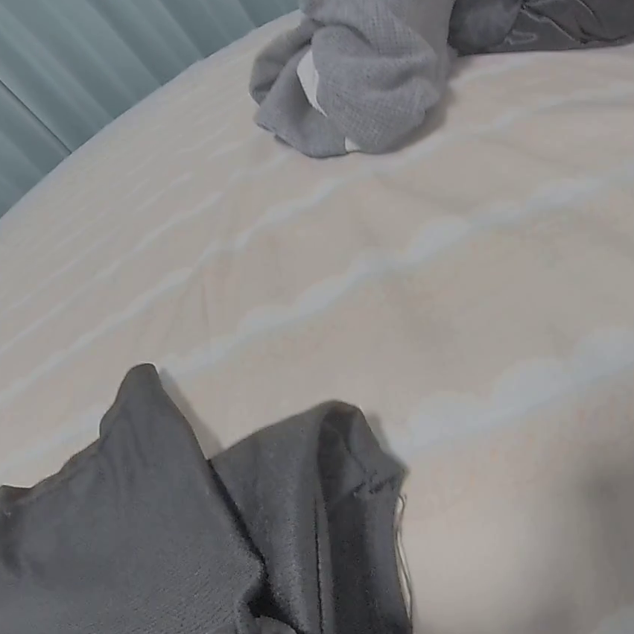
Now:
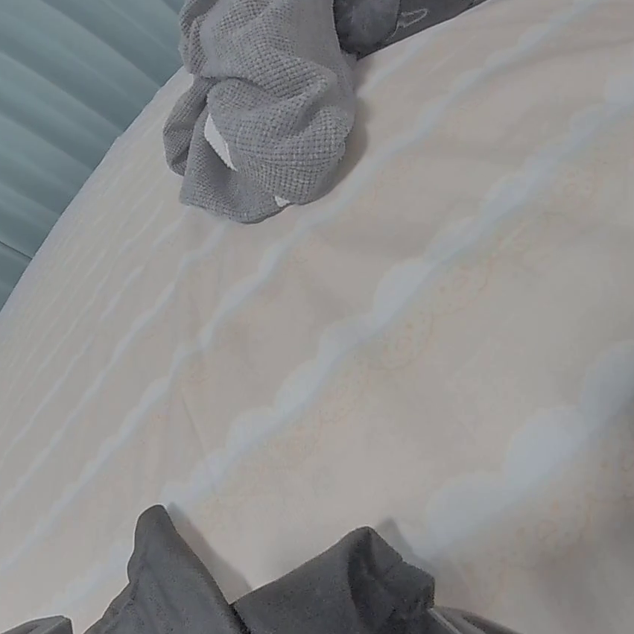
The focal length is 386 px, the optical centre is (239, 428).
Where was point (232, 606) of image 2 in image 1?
[206, 458]
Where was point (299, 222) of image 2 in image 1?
[361, 166]
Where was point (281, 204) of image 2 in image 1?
[349, 148]
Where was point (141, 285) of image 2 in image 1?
[187, 188]
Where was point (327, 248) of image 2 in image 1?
[380, 192]
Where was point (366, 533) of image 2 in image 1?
[349, 408]
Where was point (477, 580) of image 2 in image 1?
[444, 483]
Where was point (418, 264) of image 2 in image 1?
[458, 223]
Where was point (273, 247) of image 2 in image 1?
[330, 181]
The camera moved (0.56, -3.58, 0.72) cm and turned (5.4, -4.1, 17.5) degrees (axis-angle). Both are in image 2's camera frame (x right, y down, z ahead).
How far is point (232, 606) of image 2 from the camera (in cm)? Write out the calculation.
In image 1: (206, 458)
Lens distortion: too large to triangulate
Depth by eye ~ 13.1 cm
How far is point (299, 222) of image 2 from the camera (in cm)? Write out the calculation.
In image 1: (361, 166)
Lens distortion: too large to triangulate
Depth by eye ~ 19.0 cm
